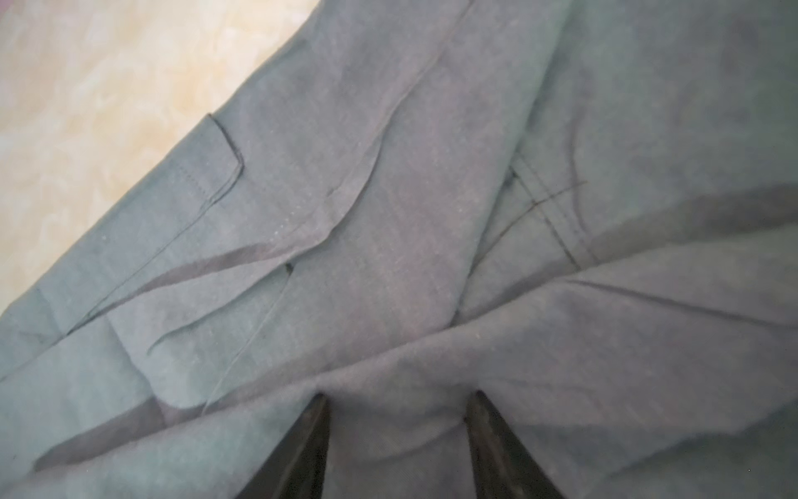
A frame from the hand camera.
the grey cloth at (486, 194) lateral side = right
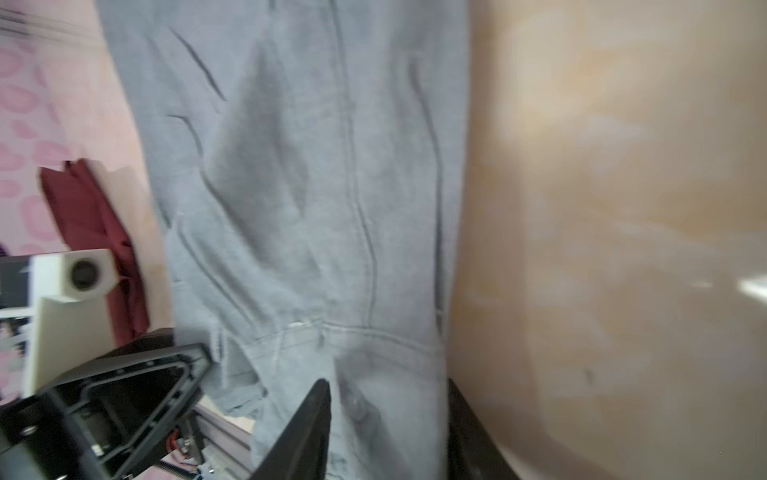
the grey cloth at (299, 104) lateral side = left
